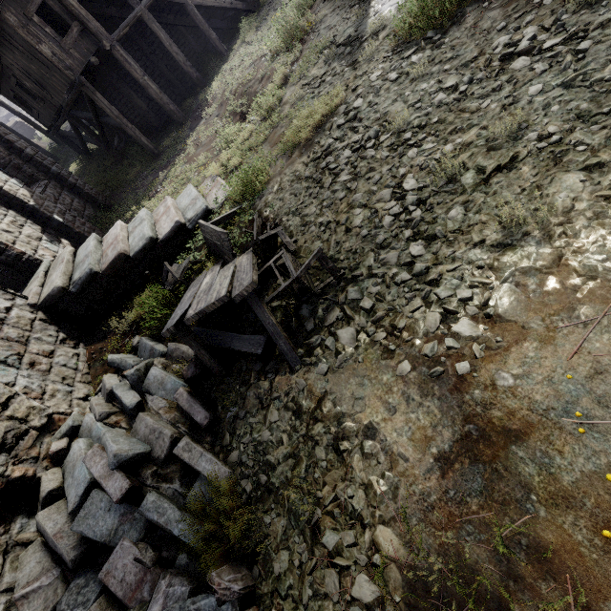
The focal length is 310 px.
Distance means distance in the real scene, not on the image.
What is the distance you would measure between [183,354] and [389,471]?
13.5 feet

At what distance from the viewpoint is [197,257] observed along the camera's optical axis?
706 centimetres

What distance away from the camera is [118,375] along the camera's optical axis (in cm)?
640

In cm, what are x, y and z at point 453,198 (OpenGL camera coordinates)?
(179, 130, -369)

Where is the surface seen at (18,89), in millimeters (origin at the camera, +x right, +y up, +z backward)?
(-15480, 11668, -16484)

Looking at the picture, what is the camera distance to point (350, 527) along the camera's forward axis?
2.73 metres

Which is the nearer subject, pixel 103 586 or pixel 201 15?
pixel 103 586

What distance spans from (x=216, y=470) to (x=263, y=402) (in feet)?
3.14

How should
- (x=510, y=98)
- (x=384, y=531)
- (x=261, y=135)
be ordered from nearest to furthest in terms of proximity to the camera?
(x=384, y=531), (x=510, y=98), (x=261, y=135)

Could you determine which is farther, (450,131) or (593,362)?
(450,131)

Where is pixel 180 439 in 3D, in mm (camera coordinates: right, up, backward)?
(-1730, -1863, -4242)

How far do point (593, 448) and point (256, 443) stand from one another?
10.3 ft

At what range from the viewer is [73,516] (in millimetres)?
3936

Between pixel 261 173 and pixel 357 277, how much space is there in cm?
435

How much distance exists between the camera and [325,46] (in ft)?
27.8

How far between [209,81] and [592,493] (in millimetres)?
20254

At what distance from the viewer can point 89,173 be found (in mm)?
20125

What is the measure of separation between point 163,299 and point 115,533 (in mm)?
4270

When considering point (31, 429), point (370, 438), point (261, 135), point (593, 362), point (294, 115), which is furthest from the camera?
point (261, 135)

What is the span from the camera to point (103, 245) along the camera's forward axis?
856cm

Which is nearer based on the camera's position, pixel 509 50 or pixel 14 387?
pixel 509 50

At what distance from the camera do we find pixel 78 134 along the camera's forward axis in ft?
59.4

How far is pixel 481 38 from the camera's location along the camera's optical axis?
15.6 ft
